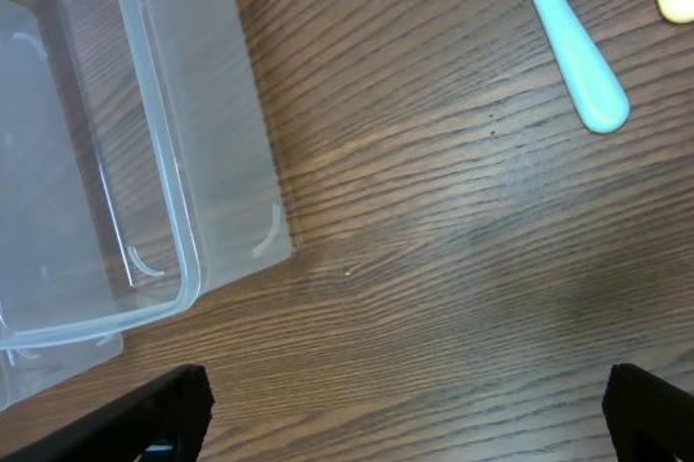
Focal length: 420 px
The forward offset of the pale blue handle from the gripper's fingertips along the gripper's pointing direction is 0.144 meters.
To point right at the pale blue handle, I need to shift 0.095 meters right and 0.049 meters up.
